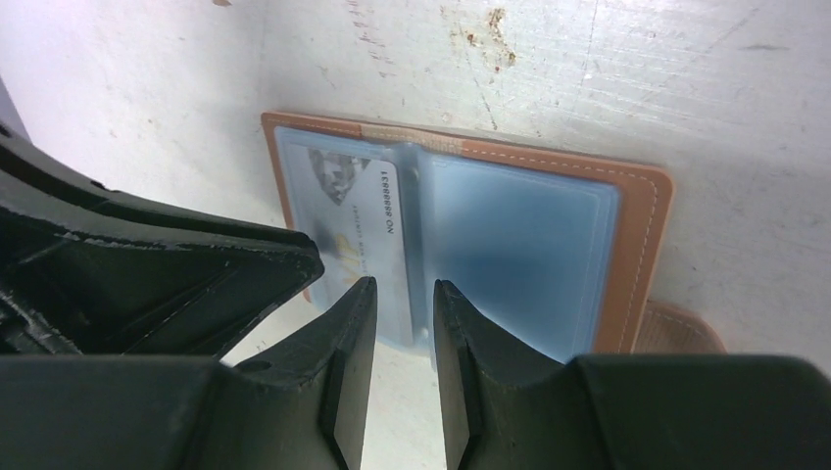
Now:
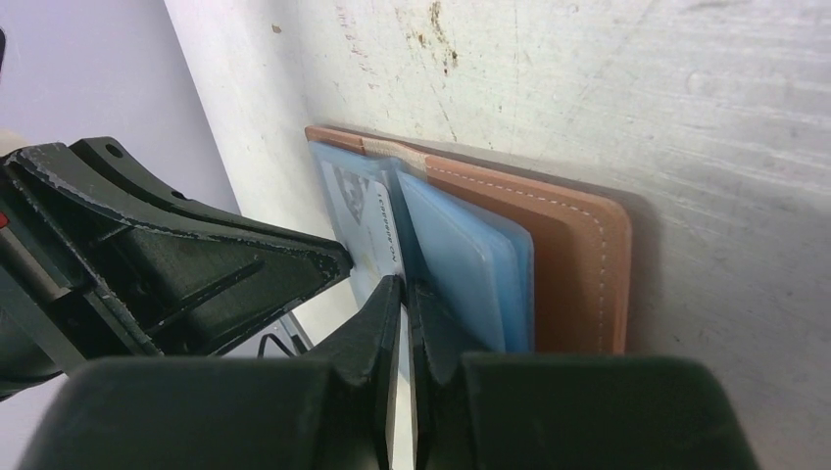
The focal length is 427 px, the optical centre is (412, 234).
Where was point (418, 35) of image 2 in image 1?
[468, 34]
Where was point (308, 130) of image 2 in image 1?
[266, 115]
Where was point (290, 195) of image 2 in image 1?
[195, 187]
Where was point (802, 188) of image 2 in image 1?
[803, 162]
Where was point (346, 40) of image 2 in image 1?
[353, 27]
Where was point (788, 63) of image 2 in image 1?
[807, 87]
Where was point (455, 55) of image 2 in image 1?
[512, 56]
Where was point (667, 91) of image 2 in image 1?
[719, 99]
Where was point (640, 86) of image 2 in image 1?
[698, 95]
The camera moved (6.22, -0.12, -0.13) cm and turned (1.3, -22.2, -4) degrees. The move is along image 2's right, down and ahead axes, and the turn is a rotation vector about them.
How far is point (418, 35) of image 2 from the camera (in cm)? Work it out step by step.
Match in image 1: (468, 34)
Lens distortion: small
Without the rotation = (468, 34) rotated by (-1.3, 22.2, 4) degrees = (670, 29)
Disparity in x = 670 - 418 = 252 px
Pixels from centre = 670 - 412 = 258 px
Depth = (focal length * move right - pixels from centre * move ahead) / disparity = (427 * 6.22 - 258 * (-0.13)) / 252 = (2655.94 - (-33.54)) / 252 = 2689.48 / 252 = 10.7 cm
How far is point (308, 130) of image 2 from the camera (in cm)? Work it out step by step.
Match in image 1: (266, 115)
Lens distortion: small
Without the rotation = (266, 115) rotated by (-1.3, 22.2, 4) degrees = (445, 127)
Disparity in x = 445 - 308 = 137 px
Pixels from centre = 445 - 412 = 33 px
Depth = (focal length * move right - pixels from centre * move ahead) / disparity = (427 * 6.22 - 33 * (-0.13)) / 137 = (2655.94 - (-4.29)) / 137 = 2660.23 / 137 = 19.4 cm
